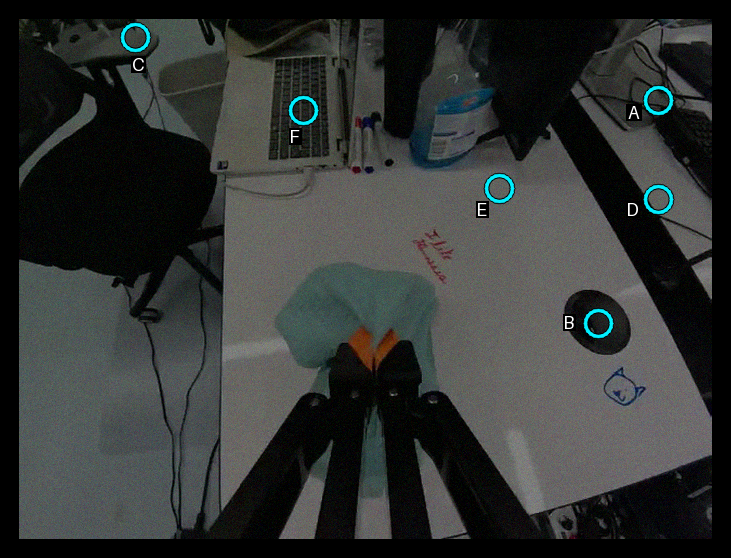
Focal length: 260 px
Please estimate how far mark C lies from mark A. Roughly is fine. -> Straight line: 51 inches.
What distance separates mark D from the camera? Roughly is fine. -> Its depth is about 17 inches.
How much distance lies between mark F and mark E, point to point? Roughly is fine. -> Straight line: 15 inches.
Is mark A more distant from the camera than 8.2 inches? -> yes
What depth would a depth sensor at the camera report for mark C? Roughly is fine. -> Estimated at 27 inches.
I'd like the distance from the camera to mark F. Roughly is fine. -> 19 inches from the camera.
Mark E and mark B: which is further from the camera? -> I think mark E.
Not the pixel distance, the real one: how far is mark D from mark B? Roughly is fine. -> About 11 inches.
